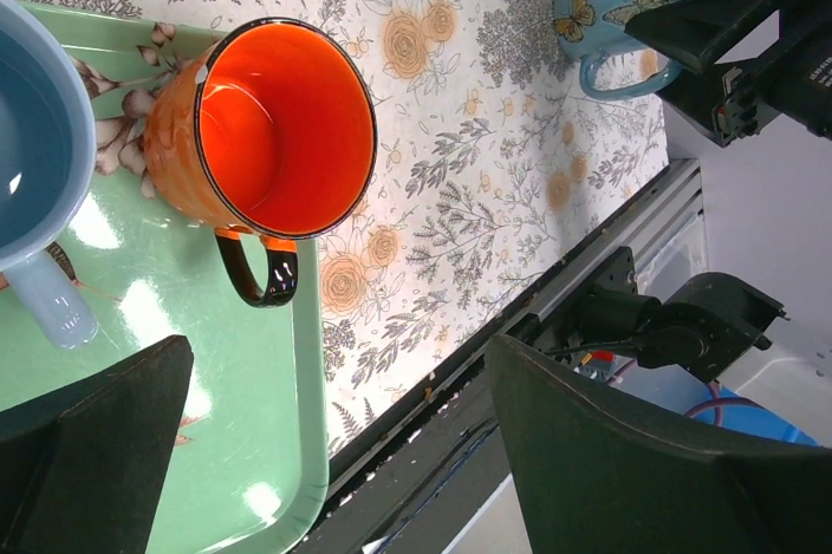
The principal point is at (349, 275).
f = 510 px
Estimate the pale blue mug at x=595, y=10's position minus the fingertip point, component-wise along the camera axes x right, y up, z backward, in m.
0.213, 0.246, -0.281
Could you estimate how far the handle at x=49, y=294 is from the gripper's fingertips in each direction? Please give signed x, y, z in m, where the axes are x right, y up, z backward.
-0.100, 0.012, -0.022
